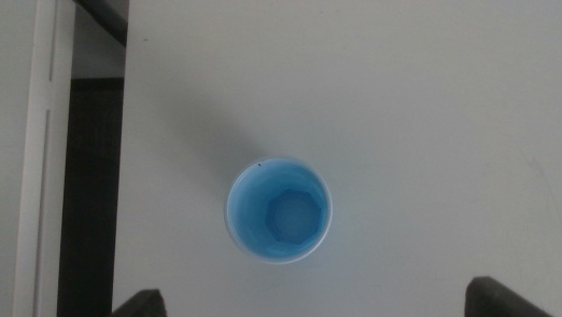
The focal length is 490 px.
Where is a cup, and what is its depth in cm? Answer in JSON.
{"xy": [279, 197], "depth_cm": 39.0}
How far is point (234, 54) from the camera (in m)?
0.419
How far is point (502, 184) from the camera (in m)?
0.377
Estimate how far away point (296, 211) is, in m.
0.388
